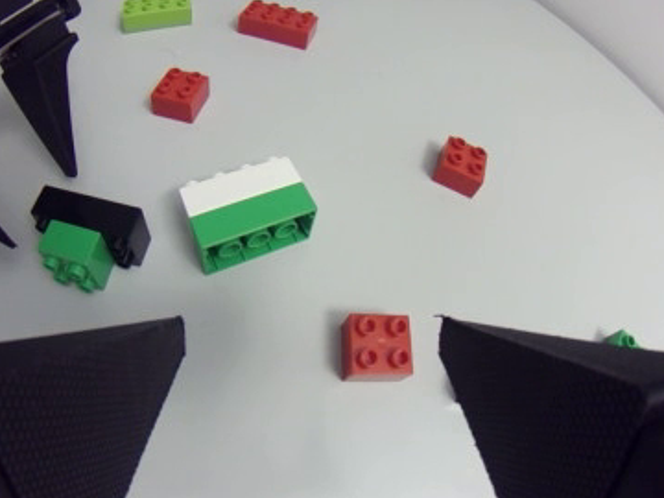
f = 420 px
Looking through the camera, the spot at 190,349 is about 20.0 cm away.
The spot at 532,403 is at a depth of 7.0 cm.
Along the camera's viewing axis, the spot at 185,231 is 23.0 cm out.
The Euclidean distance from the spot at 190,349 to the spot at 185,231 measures 6.9 cm.
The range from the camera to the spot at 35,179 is 22.2 cm.
